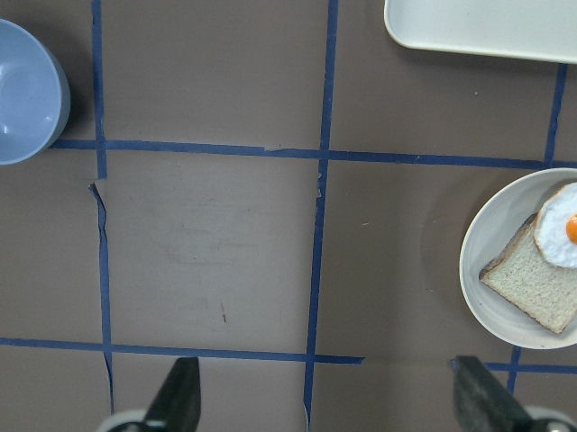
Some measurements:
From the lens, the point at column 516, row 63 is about 0.43 m away.
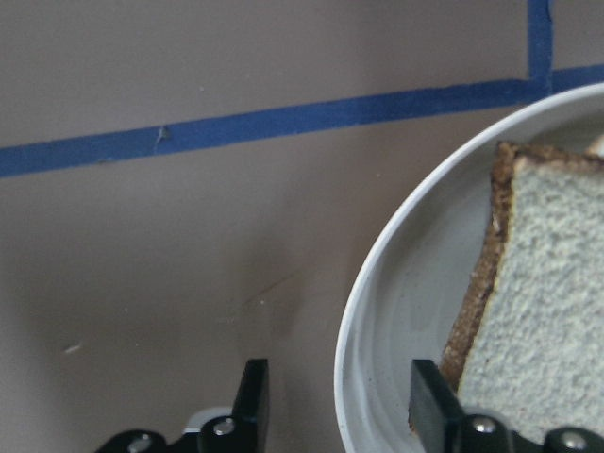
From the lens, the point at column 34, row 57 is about 0.14 m away.
